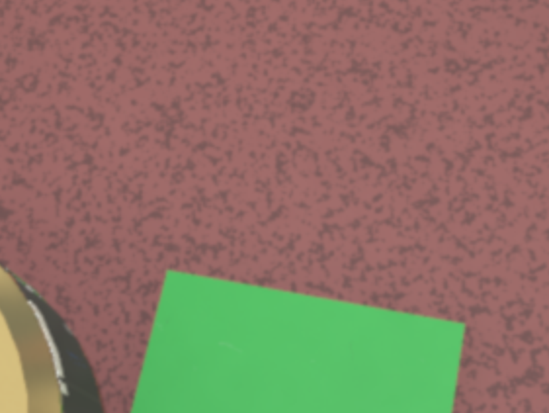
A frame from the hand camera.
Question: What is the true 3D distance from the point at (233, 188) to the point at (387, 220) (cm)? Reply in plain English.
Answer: A straight line from the point at (233, 188) to the point at (387, 220) would be 3.2 cm long.

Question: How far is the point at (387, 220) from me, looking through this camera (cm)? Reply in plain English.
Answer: From where the picture was taken, the point at (387, 220) is about 18.1 cm away.

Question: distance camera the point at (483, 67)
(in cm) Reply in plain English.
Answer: The z-distance from the camera to the point at (483, 67) is 19.1 cm.

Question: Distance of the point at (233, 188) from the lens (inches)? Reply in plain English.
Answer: The distance between the lens and the point at (233, 188) is 7.4 in.

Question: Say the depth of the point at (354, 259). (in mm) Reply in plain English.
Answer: The point at (354, 259) appears at a camera distance of 179 mm.

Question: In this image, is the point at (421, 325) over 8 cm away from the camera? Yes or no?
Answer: yes

